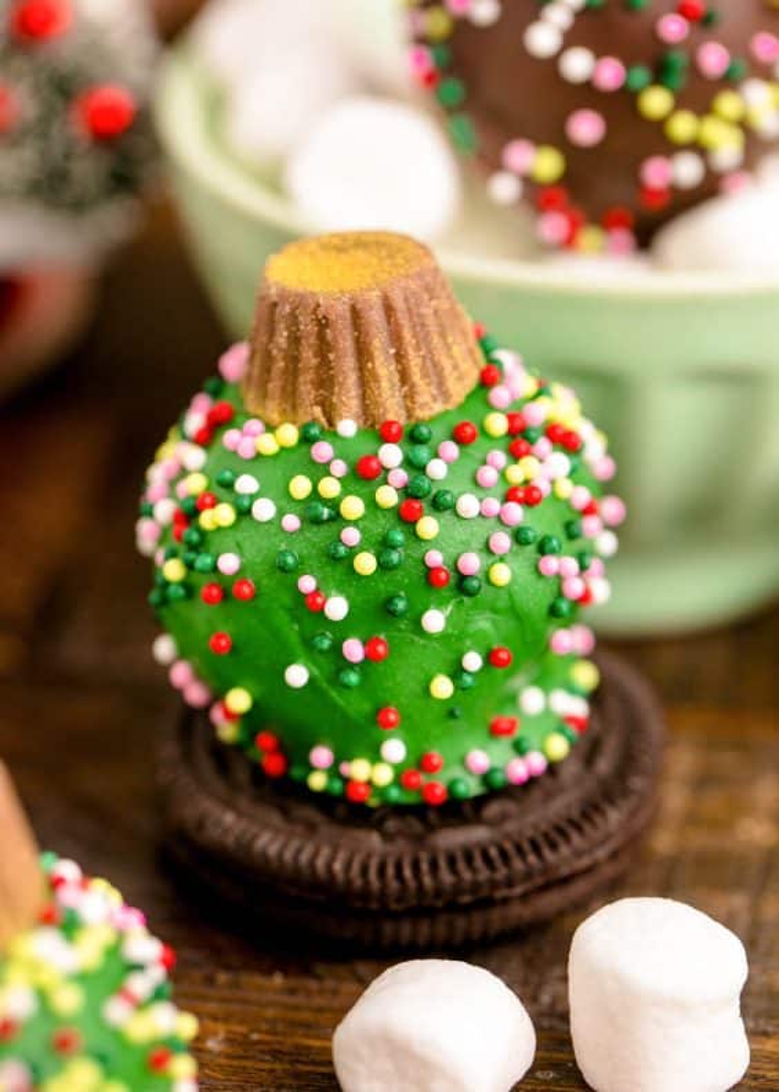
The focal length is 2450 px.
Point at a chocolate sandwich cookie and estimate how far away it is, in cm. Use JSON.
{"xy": [421, 842], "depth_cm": 21.6}
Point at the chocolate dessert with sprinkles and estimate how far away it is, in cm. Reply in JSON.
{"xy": [386, 597], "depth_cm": 20.7}
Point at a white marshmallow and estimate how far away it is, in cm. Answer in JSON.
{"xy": [374, 170], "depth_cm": 24.7}
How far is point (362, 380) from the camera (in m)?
0.21
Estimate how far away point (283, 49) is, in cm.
27.0
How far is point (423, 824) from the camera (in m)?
0.22
